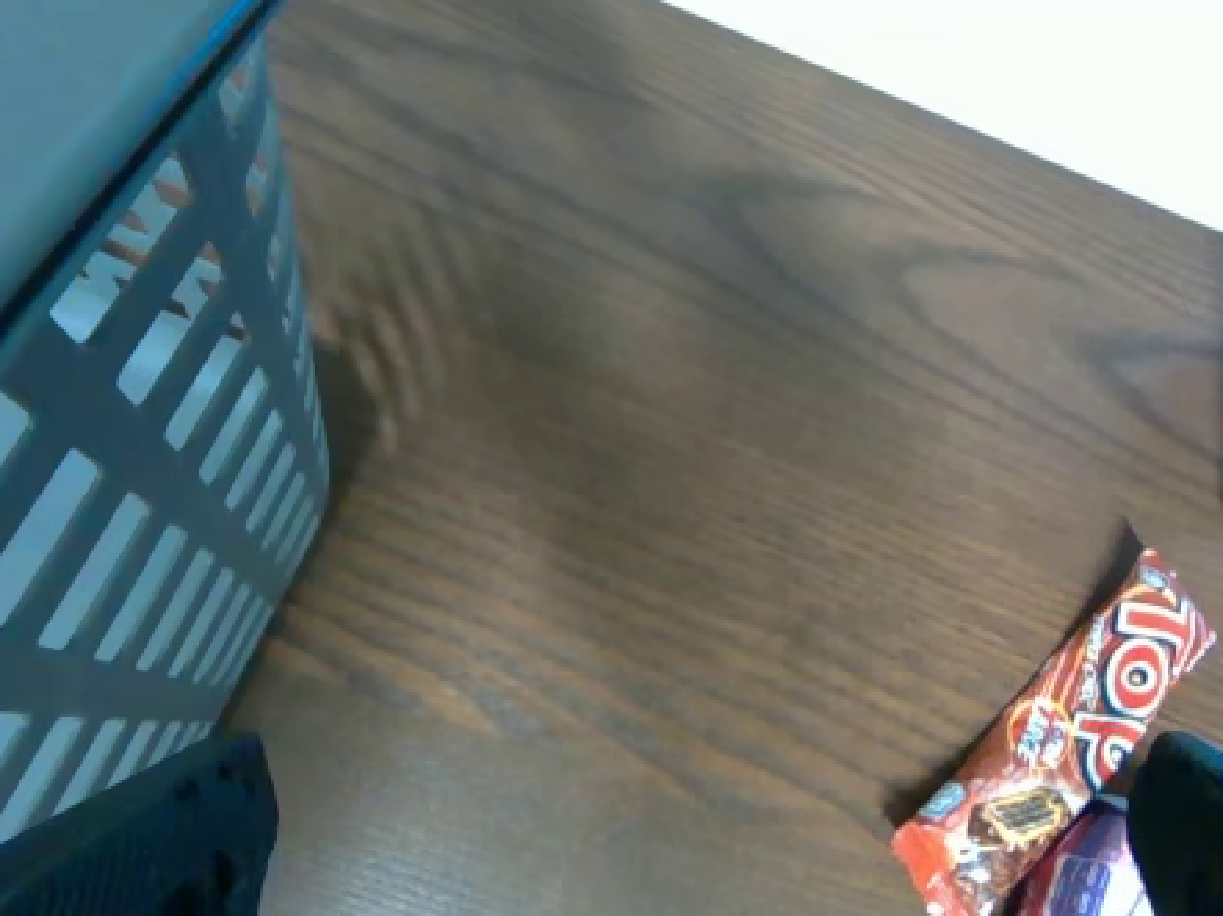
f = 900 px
1. How long is the orange-red candy bar? (Unit: millimetres) Reply in plain English.
A ruler laid along the orange-red candy bar would read about 164 mm.
